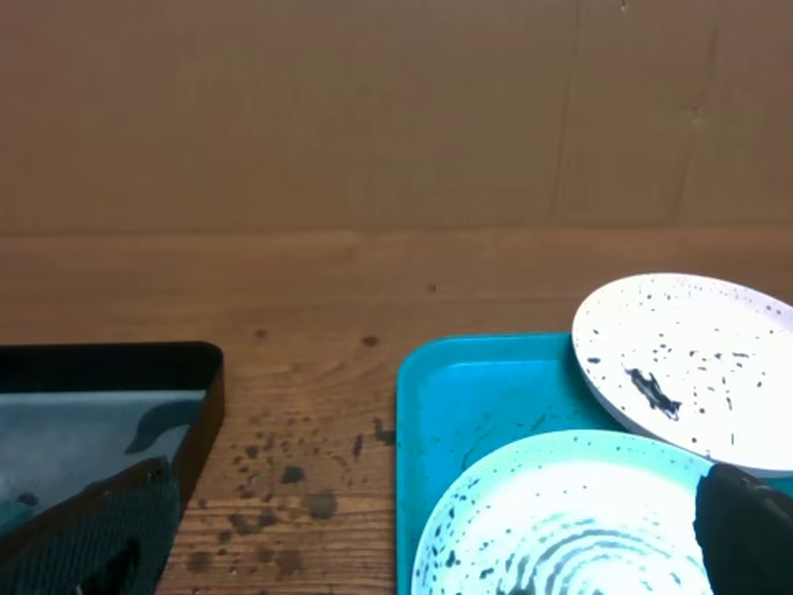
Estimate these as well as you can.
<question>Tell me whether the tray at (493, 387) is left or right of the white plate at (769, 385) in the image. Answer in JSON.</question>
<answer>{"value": "left"}</answer>
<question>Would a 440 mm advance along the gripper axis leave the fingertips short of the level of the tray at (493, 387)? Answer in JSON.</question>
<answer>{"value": false}</answer>
